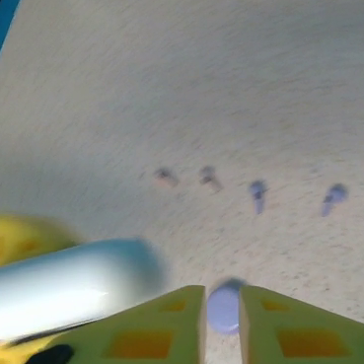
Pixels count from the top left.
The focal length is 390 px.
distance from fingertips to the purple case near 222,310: 330 mm
